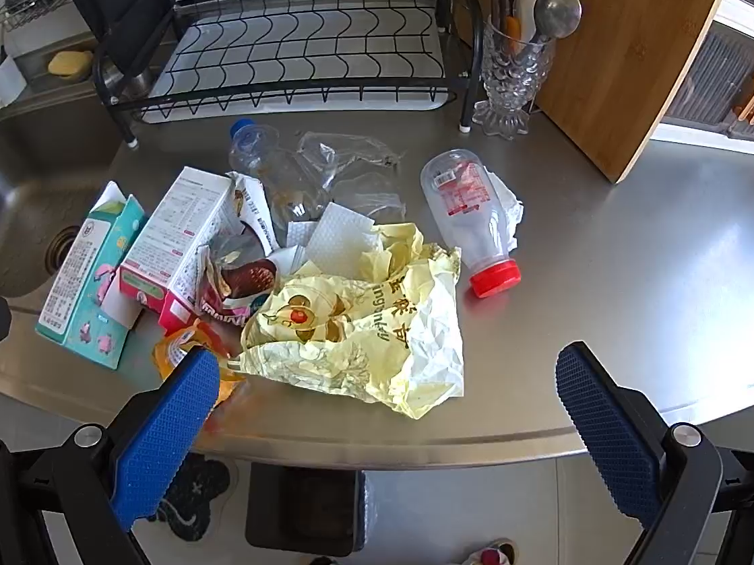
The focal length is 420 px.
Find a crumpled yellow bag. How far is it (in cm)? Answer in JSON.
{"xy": [366, 324], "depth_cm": 25.0}
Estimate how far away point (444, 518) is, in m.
0.871
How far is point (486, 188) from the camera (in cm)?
32.6
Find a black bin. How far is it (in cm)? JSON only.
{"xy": [306, 510], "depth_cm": 74.1}
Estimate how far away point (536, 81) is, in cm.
36.6
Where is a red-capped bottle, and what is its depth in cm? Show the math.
Location: (471, 213)
Edges: (441, 154), (504, 289)
Size in the image = sqrt((504 - 441)**2 + (289 - 154)**2) = 149 px
True size ~ 12.1 cm
Distance = focal length * true size / size in the image = 420 * 12.1 / 149 = 34.1 cm
